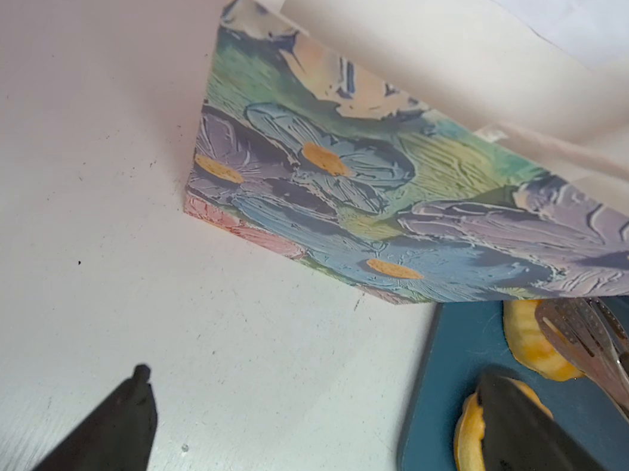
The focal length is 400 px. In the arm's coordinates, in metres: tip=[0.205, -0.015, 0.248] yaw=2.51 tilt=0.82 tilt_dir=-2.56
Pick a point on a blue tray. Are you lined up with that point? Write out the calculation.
Blue tray: pixel (467, 338)
Spot straight below the gripper: (202, 334)
Error right in the image ≈ 0.246 m
Error up in the image ≈ -0.007 m
Image right, in the arm's axes = (cos(yaw), sin(yaw)) = (cos(2.51), sin(2.51)) = (-0.807, 0.590)
Image up, in the arm's axes = (-sin(yaw), cos(yaw)) = (-0.590, -0.807)
Move = error right × image right + error up × image up = 0.246 × (-0.807, 0.590) + (-0.007) × (-0.590, -0.807) = (-0.194, 0.151) m
Target = tip + move = (0.205, -0.015) + (-0.194, 0.151) = (0.011, 0.136) m
Distance to move = √((-0.194)² + 0.151²) = 0.246 m
Lined up (within 0.02 m)? 0.246 ≥ 0.02, so no
